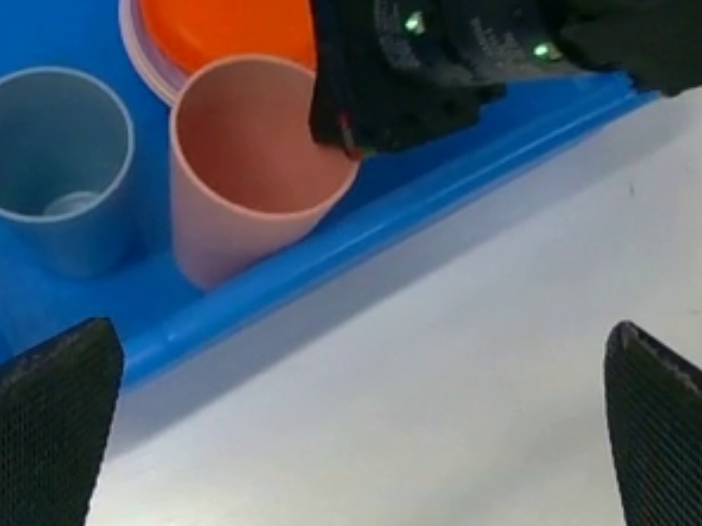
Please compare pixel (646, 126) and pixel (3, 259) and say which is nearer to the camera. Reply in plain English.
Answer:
Pixel (3, 259) is nearer.
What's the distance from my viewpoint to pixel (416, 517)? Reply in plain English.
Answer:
It's about 22 inches away.
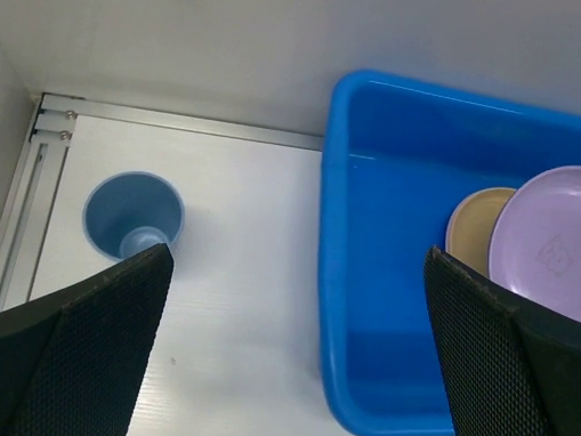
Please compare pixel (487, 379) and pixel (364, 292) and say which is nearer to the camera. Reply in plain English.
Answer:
Pixel (487, 379) is nearer.
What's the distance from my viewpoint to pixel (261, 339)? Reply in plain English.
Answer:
It's about 21 inches away.
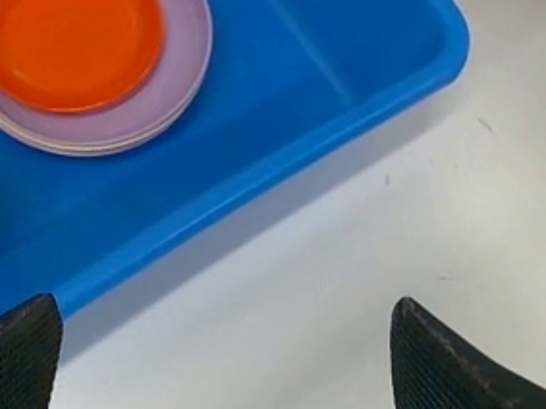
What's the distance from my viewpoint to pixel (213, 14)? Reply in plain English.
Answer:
It's about 27 inches away.
